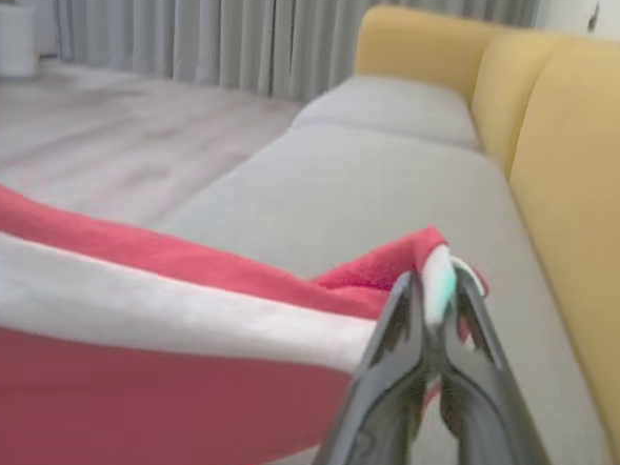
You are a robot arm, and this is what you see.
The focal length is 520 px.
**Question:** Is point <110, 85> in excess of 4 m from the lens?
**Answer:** No

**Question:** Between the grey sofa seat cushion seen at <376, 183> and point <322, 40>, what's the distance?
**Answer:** 2.69 m

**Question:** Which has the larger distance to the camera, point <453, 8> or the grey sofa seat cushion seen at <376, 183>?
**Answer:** Point <453, 8>

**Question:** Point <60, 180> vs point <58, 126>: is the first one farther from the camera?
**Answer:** No

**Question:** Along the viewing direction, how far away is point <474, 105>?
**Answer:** 2.15 m

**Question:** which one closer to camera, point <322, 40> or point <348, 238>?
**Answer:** Point <348, 238>

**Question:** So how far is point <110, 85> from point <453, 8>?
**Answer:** 2.01 m

